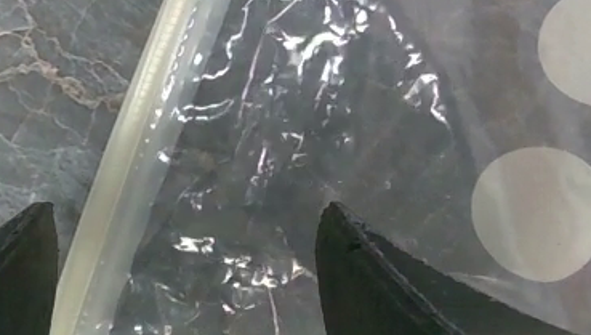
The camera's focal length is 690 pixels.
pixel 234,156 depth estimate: 170 mm
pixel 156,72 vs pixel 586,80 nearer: pixel 156,72
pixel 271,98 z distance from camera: 170 mm
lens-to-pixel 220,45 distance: 164 mm
